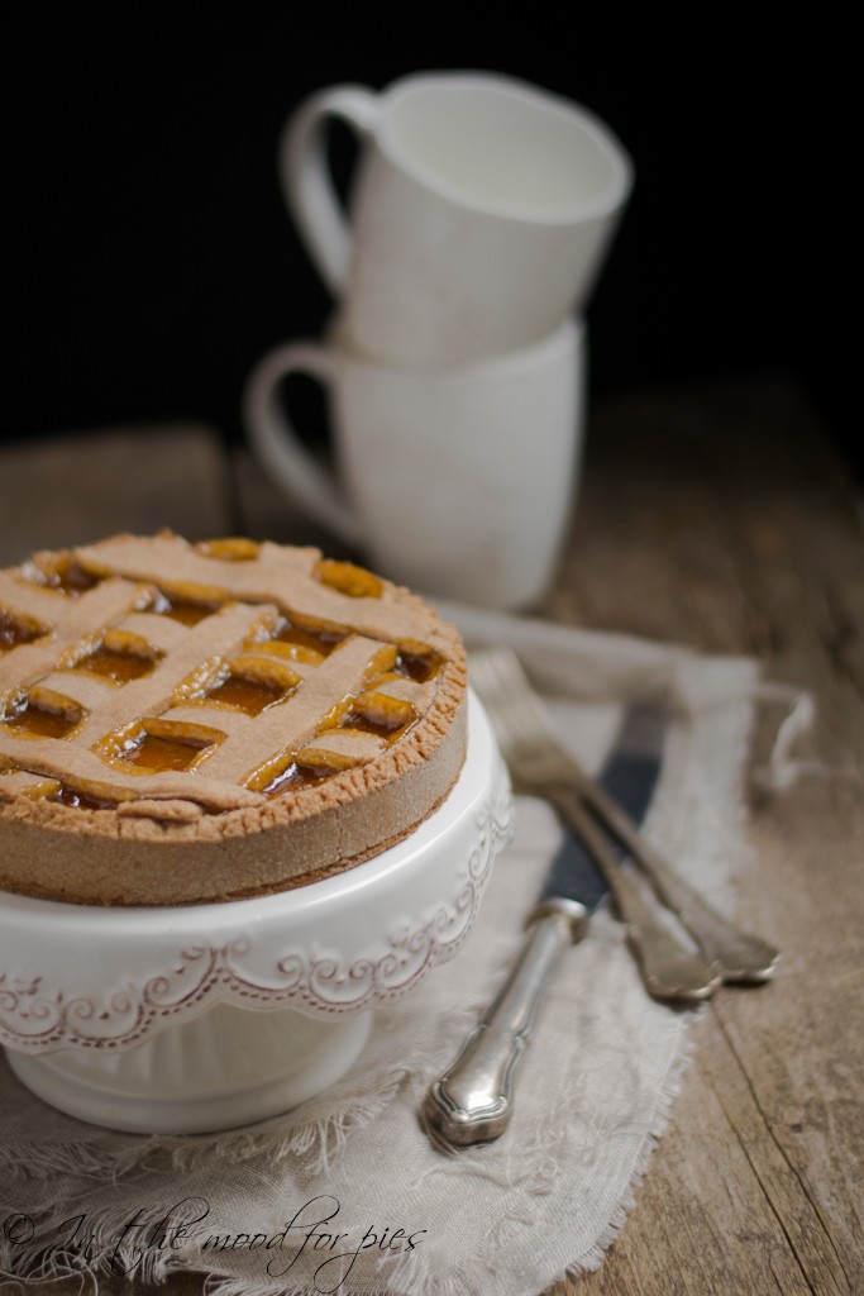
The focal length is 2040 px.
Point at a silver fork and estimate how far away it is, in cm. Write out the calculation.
Pixel: (581, 811)
Edges: (472, 656), (722, 980)
Apparent size = √((722 - 472)² + (980 - 656)²) = 409 px
Physical size ≈ 12.3 cm
Distance from the camera = focal length · physical size / apparent size = 2040 · 12.3 / 409 = 61.3 cm
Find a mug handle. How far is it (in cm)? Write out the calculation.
Pixel: (318, 176)
Edges: (330, 89), (333, 295)
Apparent size = √((333 - 330)² + (295 - 89)²) = 206 px
Physical size ≈ 7.2 cm
Distance from the camera = focal length · physical size / apparent size = 2040 · 7.2 / 206 = 71.3 cm
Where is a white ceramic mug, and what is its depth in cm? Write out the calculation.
Pixel: (456, 213)
Edges: (290, 210), (619, 213)
Apparent size = √((619 - 290)² + (213 - 210)²) = 329 px
Physical size ≈ 11.1 cm
Distance from the camera = focal length · physical size / apparent size = 2040 · 11.1 / 329 = 68.8 cm
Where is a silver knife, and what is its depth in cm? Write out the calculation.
Pixel: (535, 963)
Edges: (449, 1142), (644, 722)
Apparent size = √((644 - 449)² + (1142 - 722)²) = 463 px
Physical size ≈ 12.6 cm
Distance from the camera = focal length · physical size / apparent size = 2040 · 12.6 / 463 = 55.5 cm
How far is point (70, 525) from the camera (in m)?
0.777
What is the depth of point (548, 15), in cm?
82.8
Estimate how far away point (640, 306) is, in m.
0.911
